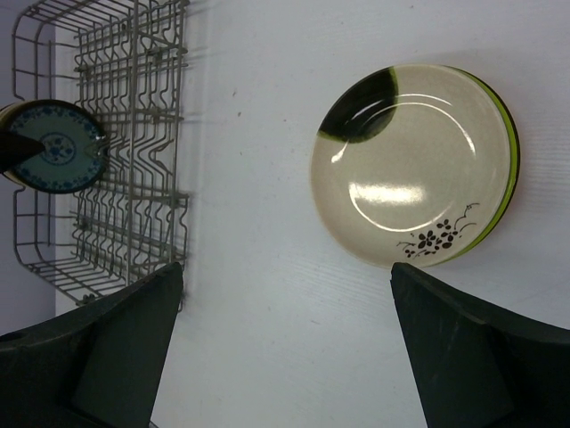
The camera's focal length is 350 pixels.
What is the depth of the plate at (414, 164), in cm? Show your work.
Physical span ≈ 15.2 cm
Edge pixels: (311, 165), (518, 165)
Span in the image = 518 - 311 = 207 px
Depth = focal length · physical span / span in the image = 350 · 15.2 / 207 = 25.7 cm
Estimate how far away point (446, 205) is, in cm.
24.9
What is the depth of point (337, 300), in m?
0.345
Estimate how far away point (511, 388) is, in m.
0.070
